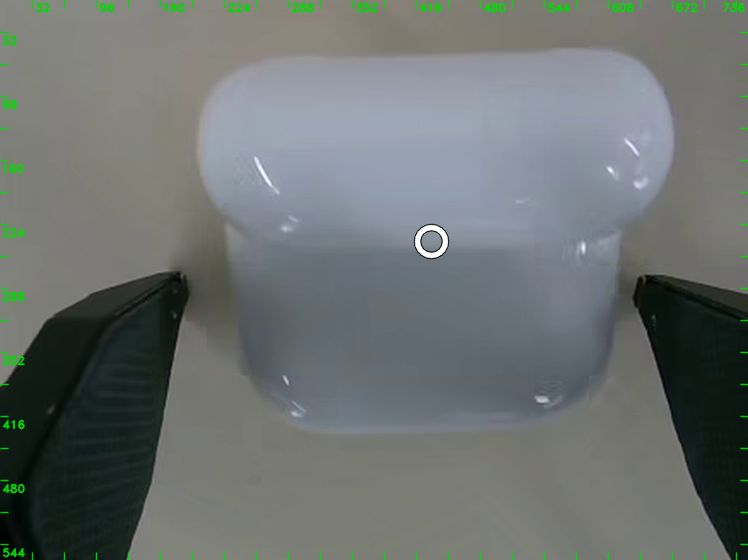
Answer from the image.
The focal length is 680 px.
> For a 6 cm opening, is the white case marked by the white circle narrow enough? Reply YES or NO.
YES.
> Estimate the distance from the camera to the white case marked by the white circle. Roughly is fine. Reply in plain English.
In this image, the depth of the white case marked by the white circle is roughly 8 cm.
